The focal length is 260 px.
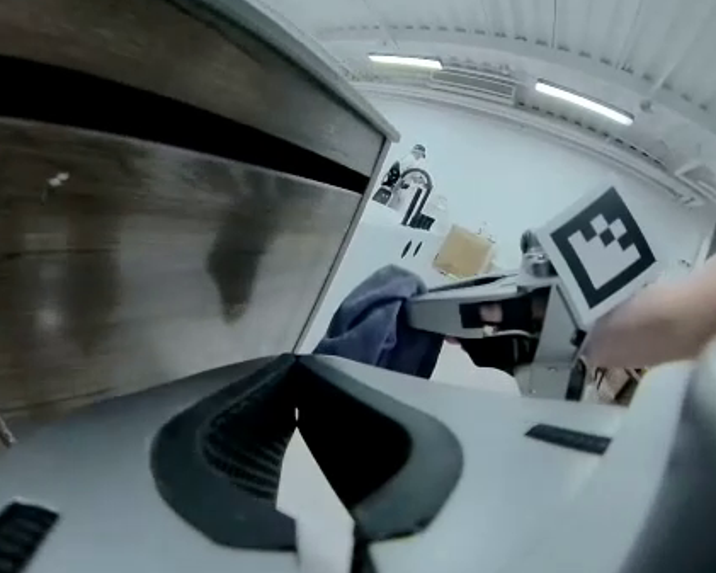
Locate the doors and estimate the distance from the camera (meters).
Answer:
[79, 281], 0.093 meters

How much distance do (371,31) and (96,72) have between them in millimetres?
4340

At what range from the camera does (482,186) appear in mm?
3695

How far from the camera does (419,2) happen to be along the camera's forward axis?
1861 millimetres

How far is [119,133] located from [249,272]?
0.16m

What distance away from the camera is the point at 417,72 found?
11.010ft

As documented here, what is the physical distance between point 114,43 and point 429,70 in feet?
15.18

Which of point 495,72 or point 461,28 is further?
point 495,72

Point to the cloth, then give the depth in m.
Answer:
[373, 318], 0.221 m

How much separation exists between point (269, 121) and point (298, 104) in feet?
0.09

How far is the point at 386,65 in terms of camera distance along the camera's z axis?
341.2 centimetres

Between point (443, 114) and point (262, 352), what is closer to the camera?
point (262, 352)

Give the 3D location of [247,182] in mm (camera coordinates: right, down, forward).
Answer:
(-76, -72, 158)

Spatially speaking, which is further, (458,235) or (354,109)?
(458,235)

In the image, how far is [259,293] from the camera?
24.6cm

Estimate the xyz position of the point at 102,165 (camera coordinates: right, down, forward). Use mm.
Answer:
(-120, -53, 74)

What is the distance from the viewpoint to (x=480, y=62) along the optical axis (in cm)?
262.5

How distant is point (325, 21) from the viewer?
2590 mm

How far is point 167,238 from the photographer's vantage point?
0.13m
